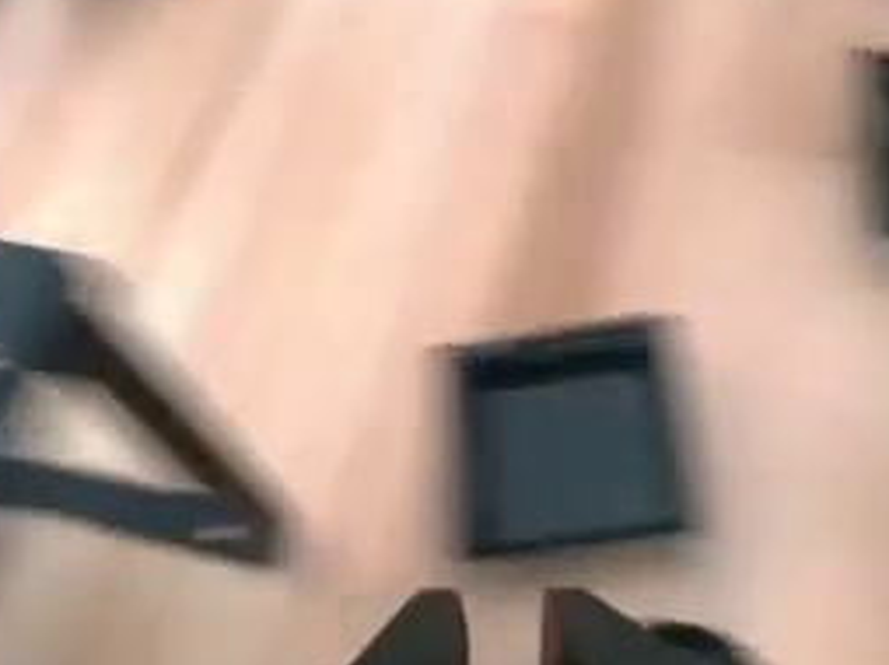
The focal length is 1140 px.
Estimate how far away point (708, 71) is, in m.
0.343
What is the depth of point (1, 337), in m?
0.188
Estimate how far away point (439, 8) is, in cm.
37.8
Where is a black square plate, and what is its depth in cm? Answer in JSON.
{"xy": [572, 460], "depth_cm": 29.4}
